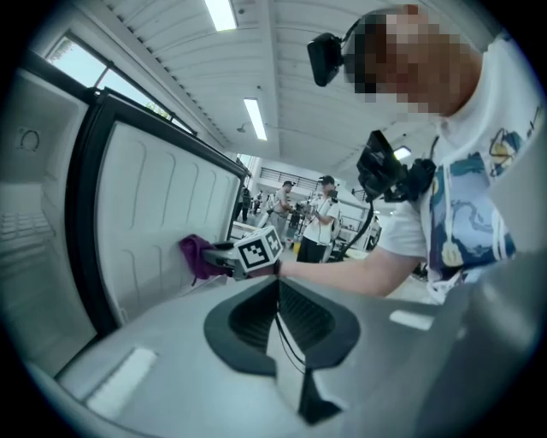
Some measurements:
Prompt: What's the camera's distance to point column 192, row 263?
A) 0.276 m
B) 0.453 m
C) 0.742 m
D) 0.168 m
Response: A) 0.276 m

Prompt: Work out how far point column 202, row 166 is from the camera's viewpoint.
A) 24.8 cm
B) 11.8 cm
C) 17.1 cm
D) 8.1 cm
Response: A) 24.8 cm

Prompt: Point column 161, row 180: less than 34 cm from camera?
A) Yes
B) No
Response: A) Yes

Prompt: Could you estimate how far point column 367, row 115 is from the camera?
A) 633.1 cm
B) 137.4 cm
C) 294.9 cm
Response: B) 137.4 cm

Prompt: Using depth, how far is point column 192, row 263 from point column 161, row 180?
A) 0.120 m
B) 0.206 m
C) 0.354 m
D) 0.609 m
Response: B) 0.206 m

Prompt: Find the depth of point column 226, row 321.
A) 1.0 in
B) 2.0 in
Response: B) 2.0 in

